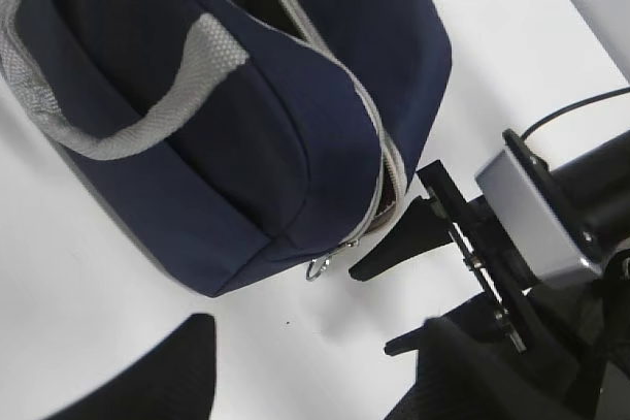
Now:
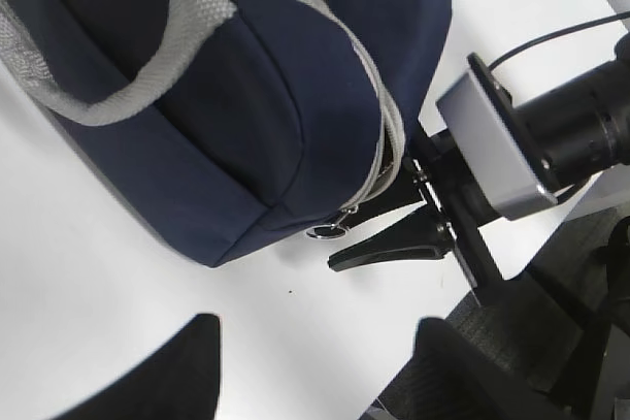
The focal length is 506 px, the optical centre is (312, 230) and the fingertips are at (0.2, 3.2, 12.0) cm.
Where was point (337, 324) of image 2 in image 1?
[334, 357]
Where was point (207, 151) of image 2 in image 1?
[212, 186]
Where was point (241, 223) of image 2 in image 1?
[243, 254]
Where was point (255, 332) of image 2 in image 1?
[252, 363]
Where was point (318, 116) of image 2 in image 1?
[324, 154]
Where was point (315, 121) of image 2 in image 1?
[321, 159]
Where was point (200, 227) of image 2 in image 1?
[201, 258]
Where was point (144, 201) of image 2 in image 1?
[146, 230]
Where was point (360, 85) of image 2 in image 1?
[361, 124]
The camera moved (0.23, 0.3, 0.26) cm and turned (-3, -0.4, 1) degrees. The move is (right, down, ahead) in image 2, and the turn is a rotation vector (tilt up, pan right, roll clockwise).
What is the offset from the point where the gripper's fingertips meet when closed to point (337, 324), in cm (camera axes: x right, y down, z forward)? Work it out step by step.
Match in image 1: (334, 357)
Lens distortion: small
Corrected for the turn = (334, 357) rotated by (3, 0.4, -1) degrees = (339, 329)
Disparity in y = 329 - 324 = 5 px, too small to triangulate
Depth ≈ 36.0 cm
Right of the camera = (x - centre x) · depth / focal length = (337 - 312) · 36.0 / 506 = 1.8 cm
Down from the camera = (y - centre y) · depth / focal length = (324 - 230) · 36.0 / 506 = 6.7 cm
Offset = (right, down, depth) - fingertips = (1.8, 6.7, 36.0) - (0.2, 3.2, 12.0) = (1.6, 3.5, 24.0) cm
Is that point where the fingertips would close? no
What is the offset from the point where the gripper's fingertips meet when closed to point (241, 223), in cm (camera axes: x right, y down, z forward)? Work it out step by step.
Match in image 1: (243, 254)
Lens distortion: small
Corrected for the turn = (243, 254) rotated by (3, 0.4, -1) degrees = (247, 229)
Disparity in x = 247 - 241 = 6 px, too small to triangulate
Depth ≈ 24.5 cm
Right of the camera = (x - centre x) · depth / focal length = (241 - 312) · 24.5 / 506 = -3.4 cm
Down from the camera = (y - centre y) · depth / focal length = (223 - 230) · 24.5 / 506 = -0.3 cm
Offset = (right, down, depth) - fingertips = (-3.4, -0.3, 24.5) - (0.2, 3.2, 12.0) = (-3.6, -3.5, 12.5) cm
Is that point where the fingertips would close? no
